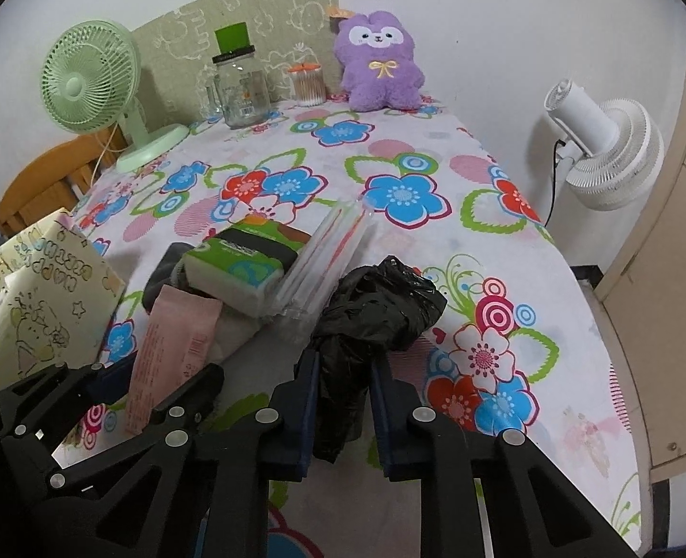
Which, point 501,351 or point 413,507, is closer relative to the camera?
point 413,507

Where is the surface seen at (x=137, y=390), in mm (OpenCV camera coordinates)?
(-111, 59, 122)

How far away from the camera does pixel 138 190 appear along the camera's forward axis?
1.146 feet

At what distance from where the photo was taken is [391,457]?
0.065 m

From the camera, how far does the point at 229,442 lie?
0.209ft

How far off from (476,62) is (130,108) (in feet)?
2.265

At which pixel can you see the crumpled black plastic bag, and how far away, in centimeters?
(373,305), 12.5 centimeters

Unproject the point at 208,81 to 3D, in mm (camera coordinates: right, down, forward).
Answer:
(-284, -419, 470)

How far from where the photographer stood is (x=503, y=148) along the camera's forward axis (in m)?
0.593

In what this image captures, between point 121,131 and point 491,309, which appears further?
point 121,131

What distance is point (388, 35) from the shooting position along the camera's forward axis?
0.357 metres

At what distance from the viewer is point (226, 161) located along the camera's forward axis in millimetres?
346

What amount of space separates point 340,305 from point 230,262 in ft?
0.217

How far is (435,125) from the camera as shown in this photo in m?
0.361

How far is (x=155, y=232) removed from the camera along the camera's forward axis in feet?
0.866

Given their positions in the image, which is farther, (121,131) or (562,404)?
(121,131)

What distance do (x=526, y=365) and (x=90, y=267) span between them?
314 mm

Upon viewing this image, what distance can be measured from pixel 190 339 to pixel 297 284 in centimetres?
6.7
